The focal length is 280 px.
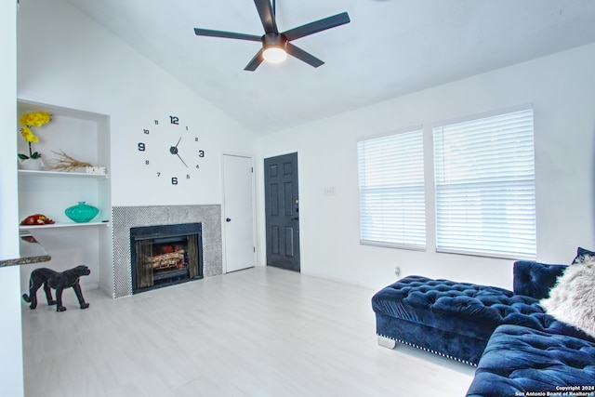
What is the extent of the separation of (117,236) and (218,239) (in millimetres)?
1498

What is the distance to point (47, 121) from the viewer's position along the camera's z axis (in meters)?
3.55

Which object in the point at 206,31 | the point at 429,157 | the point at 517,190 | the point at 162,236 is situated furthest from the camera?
the point at 162,236

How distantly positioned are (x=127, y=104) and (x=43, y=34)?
42.4 inches

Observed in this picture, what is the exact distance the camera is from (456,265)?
123 inches

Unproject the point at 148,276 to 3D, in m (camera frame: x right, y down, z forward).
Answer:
(-2.17, 1.13, 4.09)

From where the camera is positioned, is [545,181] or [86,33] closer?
[545,181]

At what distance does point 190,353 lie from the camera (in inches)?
91.0

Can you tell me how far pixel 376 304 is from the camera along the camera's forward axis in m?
2.36

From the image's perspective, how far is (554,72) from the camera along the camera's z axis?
2570mm

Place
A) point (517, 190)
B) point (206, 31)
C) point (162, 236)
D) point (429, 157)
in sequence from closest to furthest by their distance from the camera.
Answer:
point (206, 31), point (517, 190), point (429, 157), point (162, 236)

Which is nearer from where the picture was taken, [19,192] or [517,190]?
[517,190]

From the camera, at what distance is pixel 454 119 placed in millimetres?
3123

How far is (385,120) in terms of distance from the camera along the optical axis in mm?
3713

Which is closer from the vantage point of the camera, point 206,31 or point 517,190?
point 206,31

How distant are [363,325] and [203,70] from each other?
385 cm

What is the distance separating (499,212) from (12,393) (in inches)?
158

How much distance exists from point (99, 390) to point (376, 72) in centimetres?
377

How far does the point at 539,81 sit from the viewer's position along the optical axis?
2.64 meters

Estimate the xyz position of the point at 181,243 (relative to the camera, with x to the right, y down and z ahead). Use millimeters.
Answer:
(-1863, 718, 4527)

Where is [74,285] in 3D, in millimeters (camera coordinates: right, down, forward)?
(-2643, 1037, 3340)

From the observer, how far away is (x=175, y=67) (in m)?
4.11

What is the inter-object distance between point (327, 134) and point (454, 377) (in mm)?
3368
